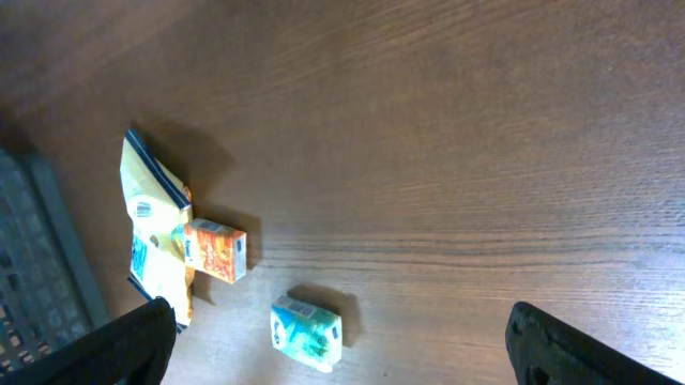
(1) how far away is the spot at (x=490, y=293) from the camera in this shot
Say it as you would aloud.
Solution: twenty-seven centimetres
(2) how far away is the spot at (x=59, y=210) from the camera in this shot
Say it as you would aloud.
Solution: fifty-six centimetres
(3) how far away is the spot at (x=148, y=45) from the camera in this shot
Say it as you would aloud.
Solution: thirty-eight centimetres
(4) how far away is the spot at (x=392, y=60) from the camera in this shot
Say it as you would aloud.
Solution: twenty-six centimetres
